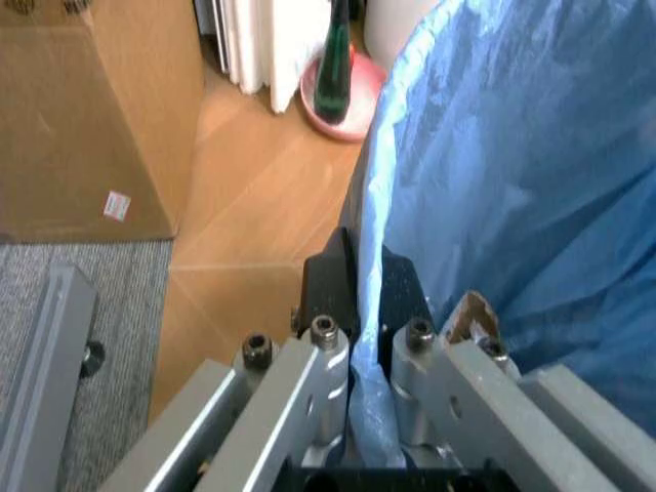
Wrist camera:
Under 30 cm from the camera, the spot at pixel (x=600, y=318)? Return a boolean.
true
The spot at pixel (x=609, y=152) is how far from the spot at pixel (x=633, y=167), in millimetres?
roughly 12 mm
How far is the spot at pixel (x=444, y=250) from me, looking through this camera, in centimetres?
roughly 23.0 cm
